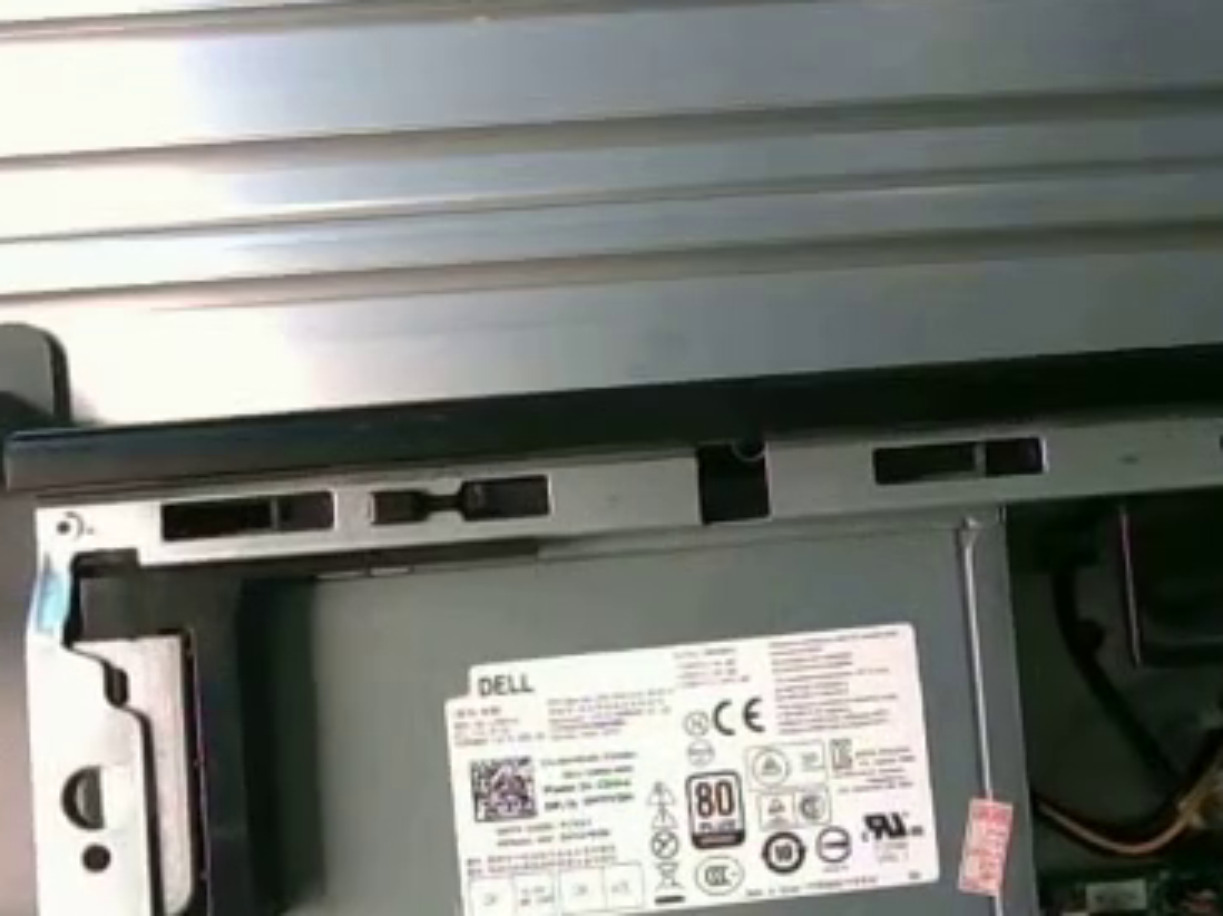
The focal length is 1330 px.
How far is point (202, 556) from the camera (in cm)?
20.4
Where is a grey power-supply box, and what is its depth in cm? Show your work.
Location: (613, 783)
Edge pixels: (283, 810), (1022, 749)
Apparent size = √((1022 − 283)² + (810 − 749)²) = 742 px
True size ≈ 12.0 cm
Distance = focal length × true size ÷ apparent size = 1330 × 12.0 ÷ 742 = 21.5 cm
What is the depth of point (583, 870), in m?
0.214
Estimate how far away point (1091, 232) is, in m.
0.381
